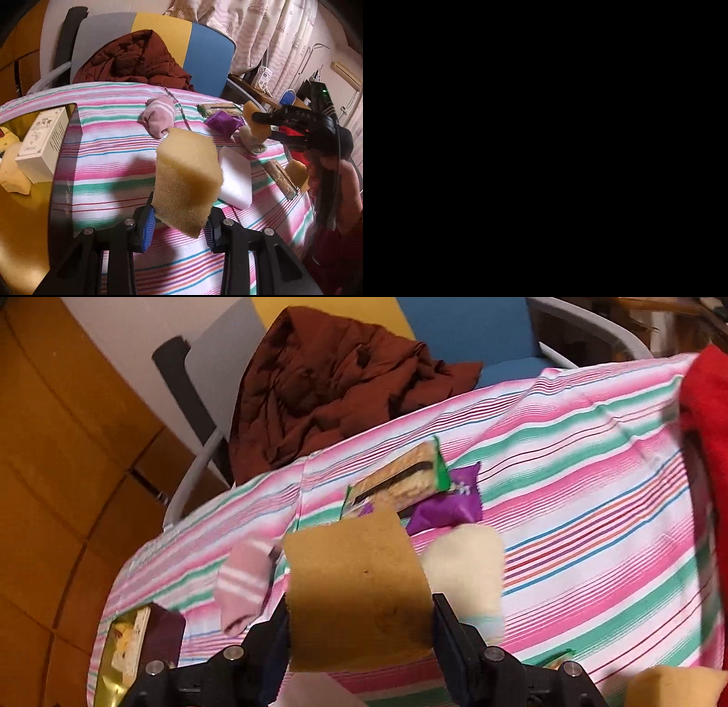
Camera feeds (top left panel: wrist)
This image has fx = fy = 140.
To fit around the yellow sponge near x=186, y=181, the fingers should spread 3.9 centimeters.
